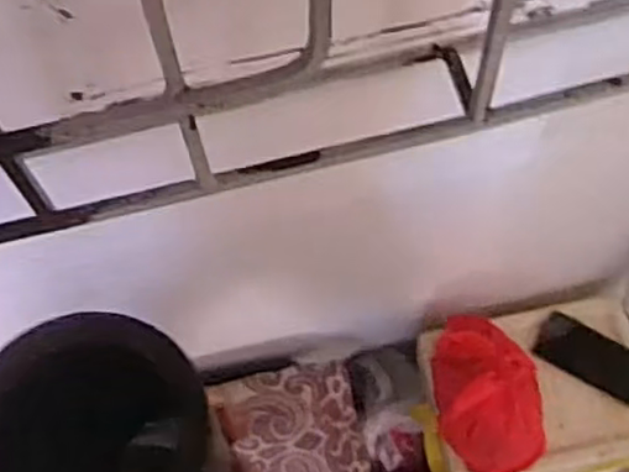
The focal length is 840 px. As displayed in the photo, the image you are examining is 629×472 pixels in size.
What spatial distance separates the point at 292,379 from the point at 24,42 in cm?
78.4

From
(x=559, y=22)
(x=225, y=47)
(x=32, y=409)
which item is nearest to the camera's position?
(x=32, y=409)

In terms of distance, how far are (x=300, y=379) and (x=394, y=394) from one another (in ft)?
0.789

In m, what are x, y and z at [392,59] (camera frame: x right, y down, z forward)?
(0.061, -0.138, 0.665)

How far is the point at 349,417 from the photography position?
4.184 feet

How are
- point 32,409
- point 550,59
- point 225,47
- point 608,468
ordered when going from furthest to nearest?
point 608,468
point 550,59
point 225,47
point 32,409

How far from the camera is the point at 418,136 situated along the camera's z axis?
63.5 centimetres

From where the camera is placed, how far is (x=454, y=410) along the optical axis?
1.205 m

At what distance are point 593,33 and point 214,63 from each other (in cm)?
35.0

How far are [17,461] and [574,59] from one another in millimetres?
612

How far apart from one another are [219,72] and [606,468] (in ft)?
2.943

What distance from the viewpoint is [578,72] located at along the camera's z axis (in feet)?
2.553

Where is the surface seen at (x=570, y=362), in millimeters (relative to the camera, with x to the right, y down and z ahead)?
(397, 196, 1291)

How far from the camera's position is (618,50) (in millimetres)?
747

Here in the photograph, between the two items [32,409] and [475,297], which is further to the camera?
[475,297]

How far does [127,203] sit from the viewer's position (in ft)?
2.058

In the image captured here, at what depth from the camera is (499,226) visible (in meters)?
1.215

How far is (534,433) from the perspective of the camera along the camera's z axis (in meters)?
1.210

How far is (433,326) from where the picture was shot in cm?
131.0

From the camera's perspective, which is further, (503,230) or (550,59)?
(503,230)

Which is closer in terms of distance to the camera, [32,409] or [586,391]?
[32,409]

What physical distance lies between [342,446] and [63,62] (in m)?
0.830

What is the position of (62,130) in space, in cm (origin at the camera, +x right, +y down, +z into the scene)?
(-14.8, -6.2, 50.3)
